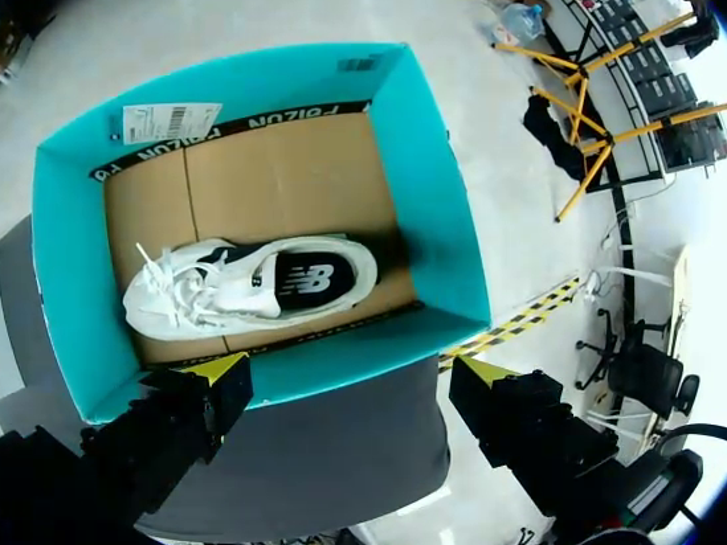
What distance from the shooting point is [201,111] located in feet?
0.74

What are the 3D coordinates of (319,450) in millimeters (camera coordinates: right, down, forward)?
(-62, 265, 352)

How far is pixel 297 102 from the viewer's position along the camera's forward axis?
27.7 cm

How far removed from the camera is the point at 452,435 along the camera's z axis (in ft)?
4.30

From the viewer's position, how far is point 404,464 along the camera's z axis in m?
0.39

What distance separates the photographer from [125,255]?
27.1 cm

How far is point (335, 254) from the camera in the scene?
28.3 centimetres

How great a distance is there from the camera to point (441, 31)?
1251mm

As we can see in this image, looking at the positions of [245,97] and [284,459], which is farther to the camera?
[284,459]

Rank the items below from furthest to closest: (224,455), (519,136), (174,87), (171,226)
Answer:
(519,136), (224,455), (171,226), (174,87)

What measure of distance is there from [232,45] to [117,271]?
1.36 m

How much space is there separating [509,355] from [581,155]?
5.026 ft

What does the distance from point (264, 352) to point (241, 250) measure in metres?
0.13

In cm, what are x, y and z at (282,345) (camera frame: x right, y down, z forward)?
(-9.7, 9.0, 32.3)

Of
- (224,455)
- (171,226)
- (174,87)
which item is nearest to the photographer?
(174,87)

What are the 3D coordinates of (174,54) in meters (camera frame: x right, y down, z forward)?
(-0.972, -1.119, 0.857)

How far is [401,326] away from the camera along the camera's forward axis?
296 millimetres

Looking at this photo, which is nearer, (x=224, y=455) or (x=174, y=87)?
(x=174, y=87)

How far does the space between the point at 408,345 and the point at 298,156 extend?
0.852 feet

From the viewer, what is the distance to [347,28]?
1.10 meters

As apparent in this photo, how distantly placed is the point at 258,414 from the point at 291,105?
400mm

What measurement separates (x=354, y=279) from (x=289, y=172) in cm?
16.3

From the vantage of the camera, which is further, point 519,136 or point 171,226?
point 519,136
